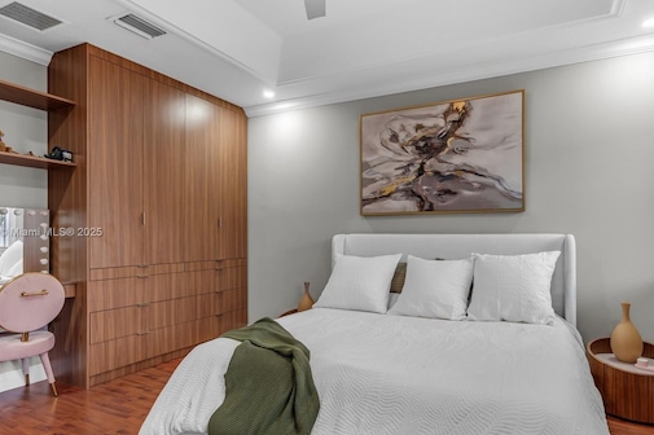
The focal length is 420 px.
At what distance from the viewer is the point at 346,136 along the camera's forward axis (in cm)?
427

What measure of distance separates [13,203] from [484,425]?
3.68 metres

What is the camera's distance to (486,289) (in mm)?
2851

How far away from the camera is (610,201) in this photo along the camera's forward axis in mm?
3101

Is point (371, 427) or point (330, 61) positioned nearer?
point (371, 427)

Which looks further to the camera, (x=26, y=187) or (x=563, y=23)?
(x=26, y=187)

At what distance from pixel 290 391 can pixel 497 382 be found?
88 centimetres

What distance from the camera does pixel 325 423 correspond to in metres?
1.72

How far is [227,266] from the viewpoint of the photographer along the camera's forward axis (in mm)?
4622

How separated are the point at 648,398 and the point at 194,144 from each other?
4206 millimetres

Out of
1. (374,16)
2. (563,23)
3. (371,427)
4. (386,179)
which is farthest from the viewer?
(386,179)

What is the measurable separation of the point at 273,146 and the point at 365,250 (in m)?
1.68

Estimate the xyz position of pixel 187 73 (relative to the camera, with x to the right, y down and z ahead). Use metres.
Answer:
(-1.26, -1.31, 3.92)

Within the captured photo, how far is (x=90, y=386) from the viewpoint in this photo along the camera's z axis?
3.29 meters

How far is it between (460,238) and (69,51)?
354 cm

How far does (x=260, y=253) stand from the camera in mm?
4775

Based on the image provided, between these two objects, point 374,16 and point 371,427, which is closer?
point 371,427

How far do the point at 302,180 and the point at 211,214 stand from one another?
1.02 meters

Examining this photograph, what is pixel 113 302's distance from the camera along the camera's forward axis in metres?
3.49

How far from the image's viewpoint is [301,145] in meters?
4.55

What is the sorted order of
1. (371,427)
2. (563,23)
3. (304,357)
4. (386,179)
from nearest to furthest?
(371,427)
(304,357)
(563,23)
(386,179)

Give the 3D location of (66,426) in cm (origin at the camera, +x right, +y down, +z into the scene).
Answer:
(-160, 130, 262)

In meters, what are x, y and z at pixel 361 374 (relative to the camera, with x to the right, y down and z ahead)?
(0.15, 0.68, 1.76)
